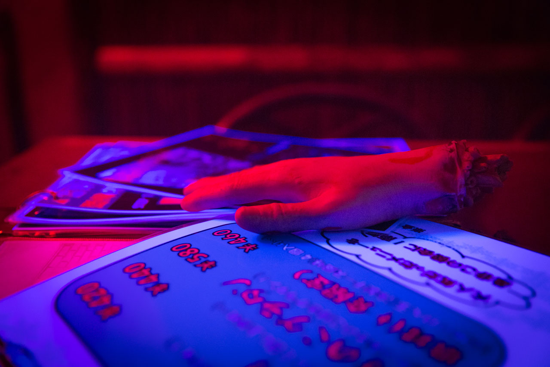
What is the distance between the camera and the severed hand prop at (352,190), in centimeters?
About 24.9 cm.

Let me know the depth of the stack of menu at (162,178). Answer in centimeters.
About 33.4 cm.

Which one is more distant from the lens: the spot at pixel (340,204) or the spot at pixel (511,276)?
The spot at pixel (340,204).

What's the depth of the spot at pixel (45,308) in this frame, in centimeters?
About 18.2 cm.

